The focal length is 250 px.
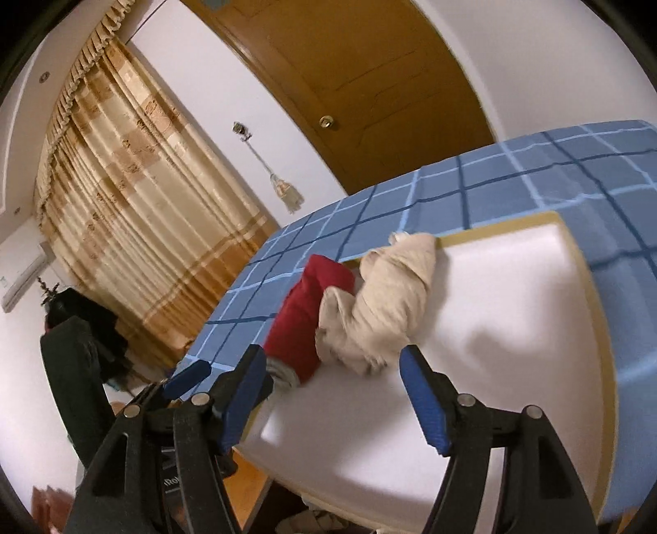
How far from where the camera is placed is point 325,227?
54.5 centimetres

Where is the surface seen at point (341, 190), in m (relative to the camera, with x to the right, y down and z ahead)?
(0.059, -0.495, 1.296)

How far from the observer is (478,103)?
2.873 ft

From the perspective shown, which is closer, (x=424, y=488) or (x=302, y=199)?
(x=424, y=488)

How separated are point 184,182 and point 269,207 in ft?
1.750

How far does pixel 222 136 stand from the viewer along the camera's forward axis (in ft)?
3.678

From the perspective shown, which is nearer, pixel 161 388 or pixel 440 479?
pixel 440 479

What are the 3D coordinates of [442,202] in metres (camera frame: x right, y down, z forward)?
(0.168, -0.121, 0.340)

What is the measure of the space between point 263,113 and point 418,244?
4.074 ft

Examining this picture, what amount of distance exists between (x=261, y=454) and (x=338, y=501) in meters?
0.103

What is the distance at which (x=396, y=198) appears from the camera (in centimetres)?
44.2

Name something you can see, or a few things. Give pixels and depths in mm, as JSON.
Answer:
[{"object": "beige garment", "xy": [386, 304], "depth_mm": 180}, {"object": "drawer", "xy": [513, 349], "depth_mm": 145}, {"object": "red roll", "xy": [308, 321], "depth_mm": 243}]

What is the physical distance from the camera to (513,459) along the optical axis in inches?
2.01

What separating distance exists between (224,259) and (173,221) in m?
0.433

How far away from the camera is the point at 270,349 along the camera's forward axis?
0.739ft

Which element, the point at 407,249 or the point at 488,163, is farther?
the point at 488,163

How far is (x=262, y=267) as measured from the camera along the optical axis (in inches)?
24.04

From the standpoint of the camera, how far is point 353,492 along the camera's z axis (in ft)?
0.454
